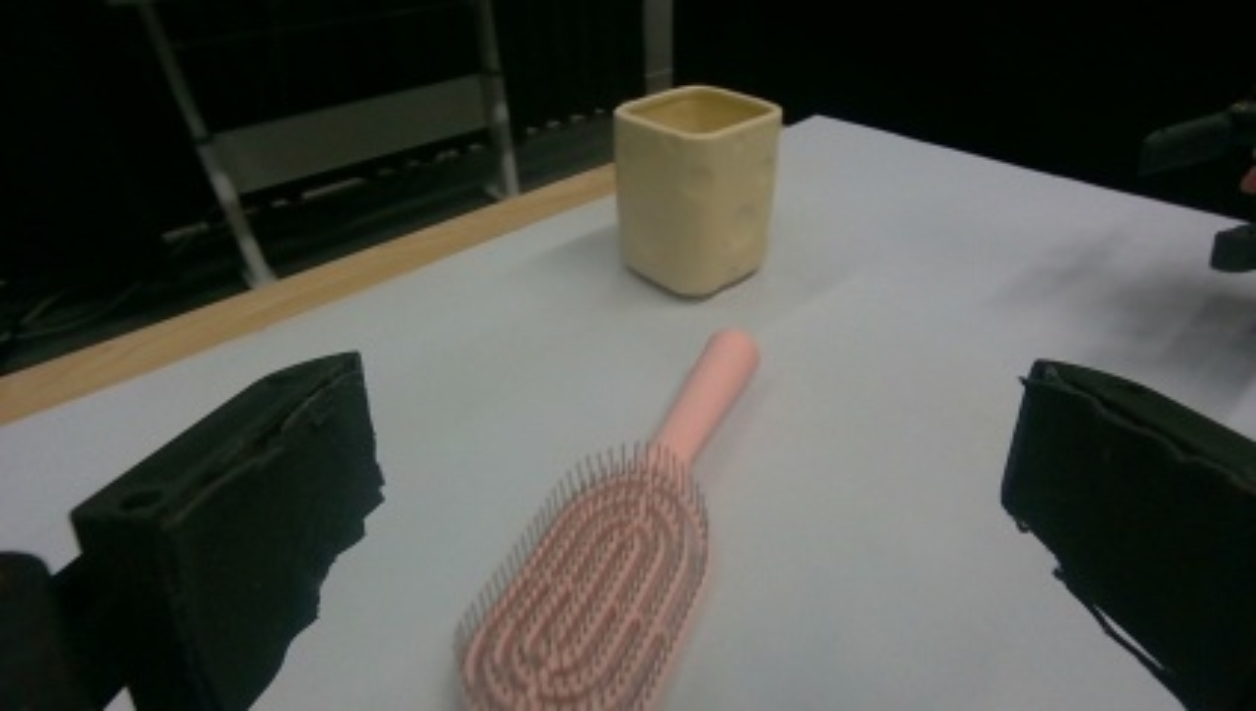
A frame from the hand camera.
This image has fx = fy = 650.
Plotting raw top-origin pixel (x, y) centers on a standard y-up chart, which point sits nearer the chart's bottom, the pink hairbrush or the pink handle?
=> the pink handle
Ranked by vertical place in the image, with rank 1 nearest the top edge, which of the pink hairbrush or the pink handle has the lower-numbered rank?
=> the pink handle
